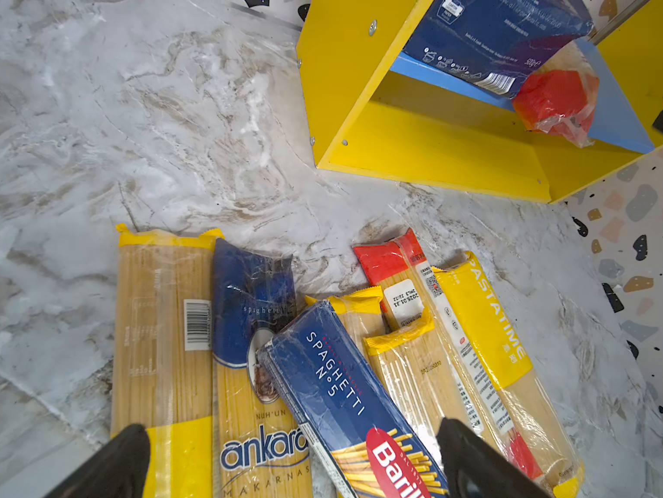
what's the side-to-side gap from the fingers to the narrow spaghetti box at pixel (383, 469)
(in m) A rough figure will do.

My estimate is 0.07 m to the right.

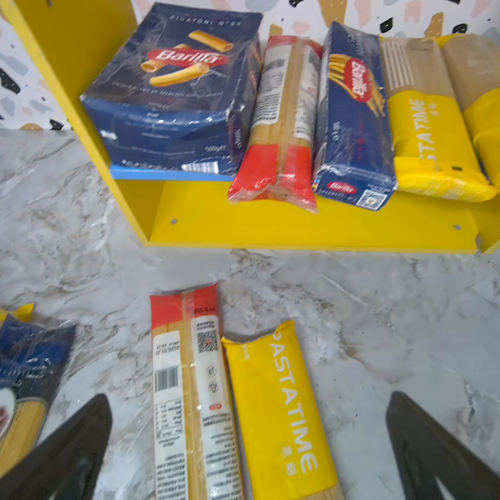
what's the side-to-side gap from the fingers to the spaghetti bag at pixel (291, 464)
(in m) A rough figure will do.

My estimate is 0.04 m to the right.

